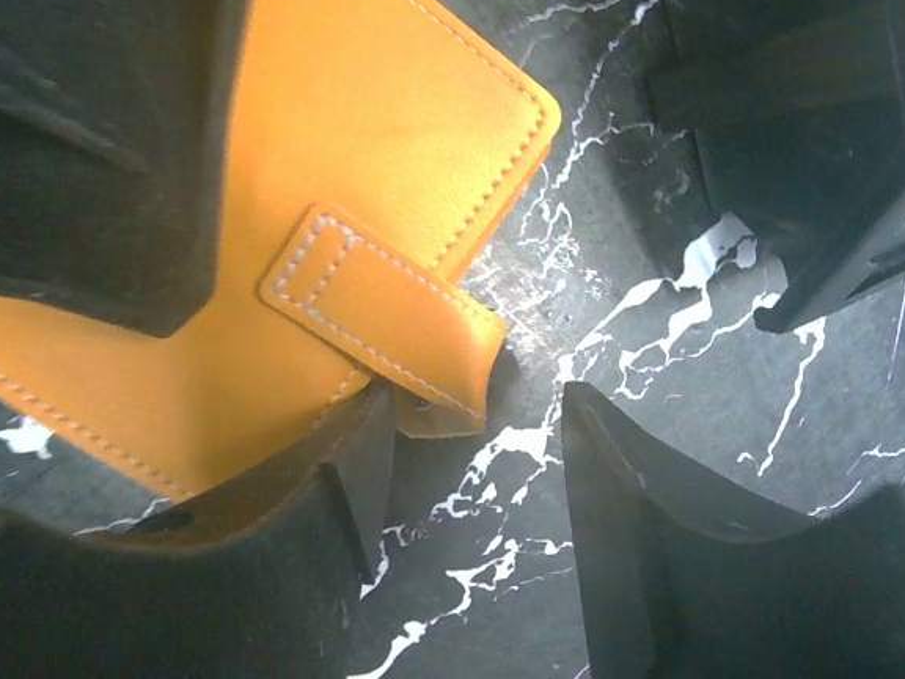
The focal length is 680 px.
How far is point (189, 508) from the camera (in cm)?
8.0
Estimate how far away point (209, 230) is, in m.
0.10
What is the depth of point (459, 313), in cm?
12.8
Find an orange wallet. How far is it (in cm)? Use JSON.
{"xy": [393, 124], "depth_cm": 12.5}
